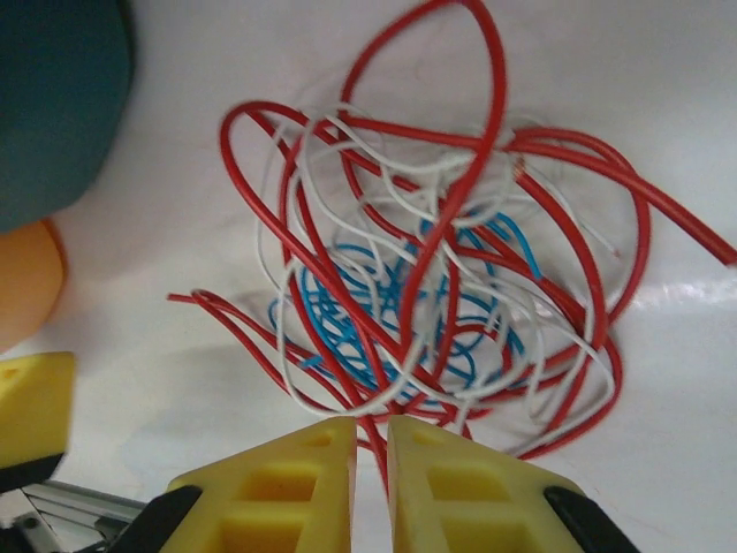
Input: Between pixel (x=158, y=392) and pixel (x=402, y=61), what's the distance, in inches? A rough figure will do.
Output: 11 inches.
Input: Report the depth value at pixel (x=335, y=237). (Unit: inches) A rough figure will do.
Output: 7 inches.
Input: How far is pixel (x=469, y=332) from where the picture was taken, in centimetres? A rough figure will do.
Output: 16 centimetres.
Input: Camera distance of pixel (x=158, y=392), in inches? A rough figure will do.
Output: 12 inches.
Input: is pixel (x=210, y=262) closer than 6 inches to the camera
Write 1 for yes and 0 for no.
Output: 0
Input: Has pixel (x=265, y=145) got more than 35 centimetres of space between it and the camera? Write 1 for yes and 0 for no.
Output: 0
